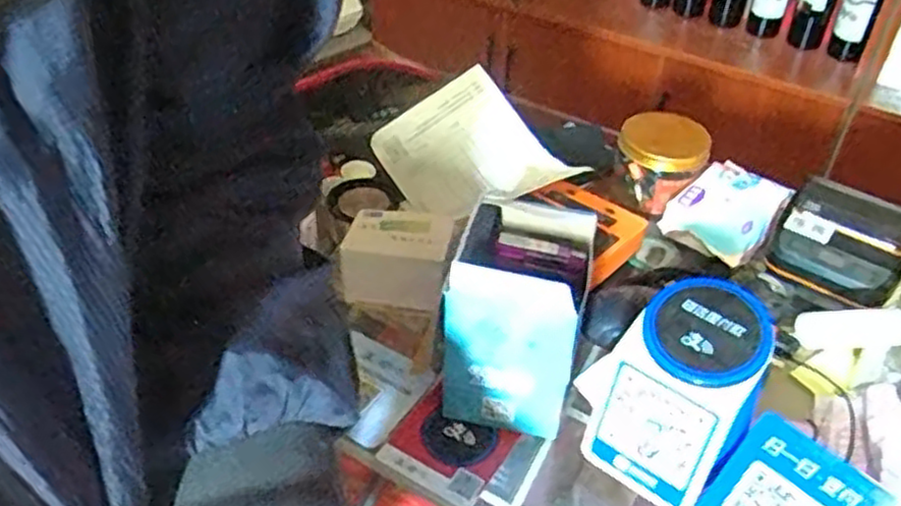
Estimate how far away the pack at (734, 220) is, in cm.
69.2
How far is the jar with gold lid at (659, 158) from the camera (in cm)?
73.0
